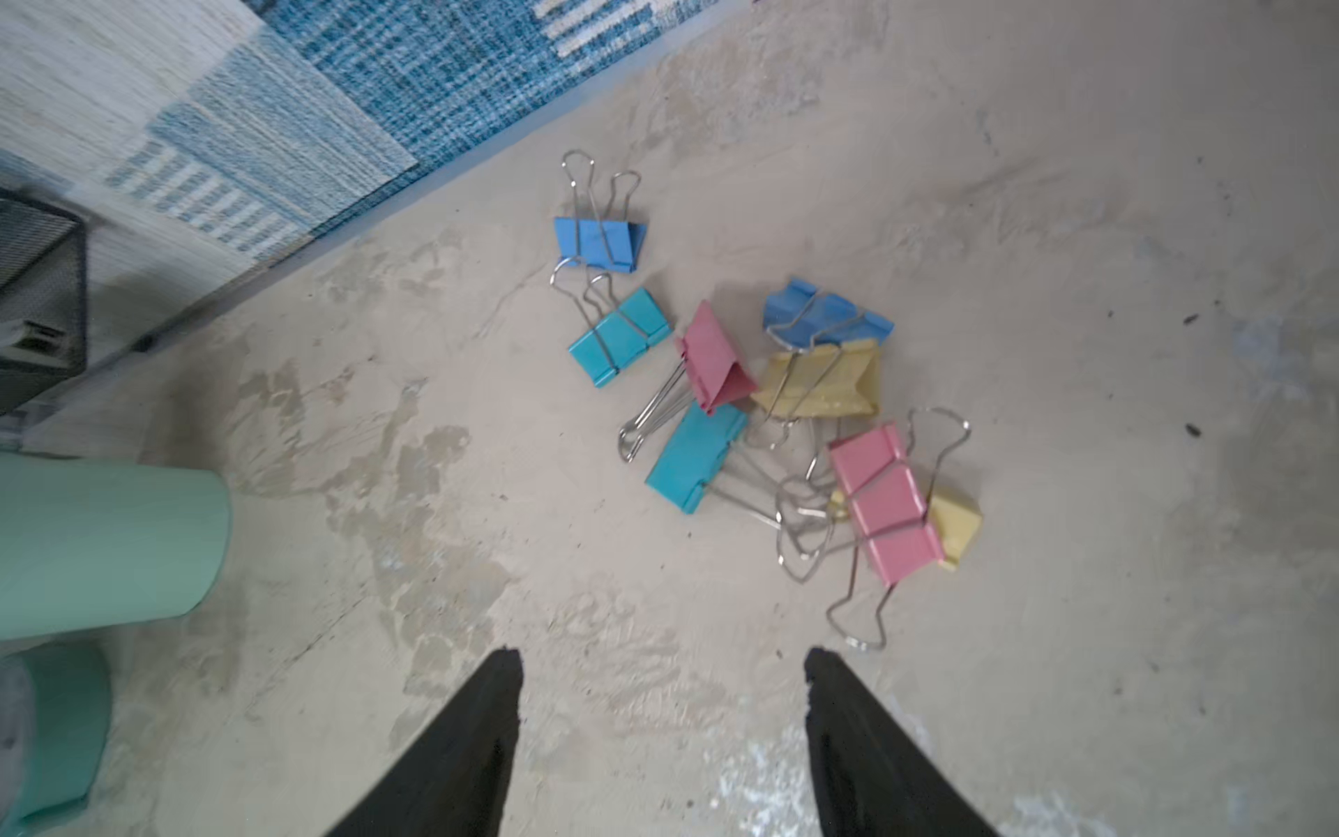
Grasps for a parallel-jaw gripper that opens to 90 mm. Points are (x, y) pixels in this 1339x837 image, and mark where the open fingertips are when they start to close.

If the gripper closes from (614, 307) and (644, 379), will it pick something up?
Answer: Yes

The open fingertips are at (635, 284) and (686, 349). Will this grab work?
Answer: No

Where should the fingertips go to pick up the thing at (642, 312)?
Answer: [[573, 393], [683, 293]]

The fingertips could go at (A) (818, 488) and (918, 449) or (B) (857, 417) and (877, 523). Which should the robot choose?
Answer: A

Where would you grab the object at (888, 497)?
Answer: [[801, 543], [978, 444]]

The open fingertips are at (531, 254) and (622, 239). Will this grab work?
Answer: No

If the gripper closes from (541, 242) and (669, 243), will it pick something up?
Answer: Yes

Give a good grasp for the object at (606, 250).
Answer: [[542, 242], [665, 258]]

